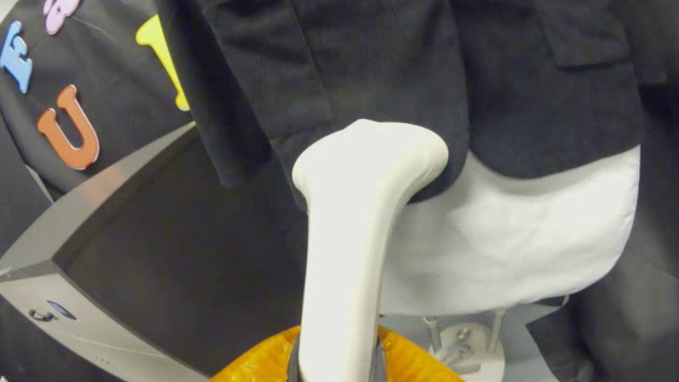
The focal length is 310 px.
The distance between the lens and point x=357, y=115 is 22.8 cm.
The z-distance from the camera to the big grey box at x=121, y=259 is 20.4 cm.
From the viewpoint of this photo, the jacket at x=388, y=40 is 19.3 cm away.
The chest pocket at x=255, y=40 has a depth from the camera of 21.9 cm.
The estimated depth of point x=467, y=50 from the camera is 18.5 cm.
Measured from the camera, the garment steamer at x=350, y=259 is 12.7 cm away.
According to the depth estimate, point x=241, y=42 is 22.3 cm from the camera.
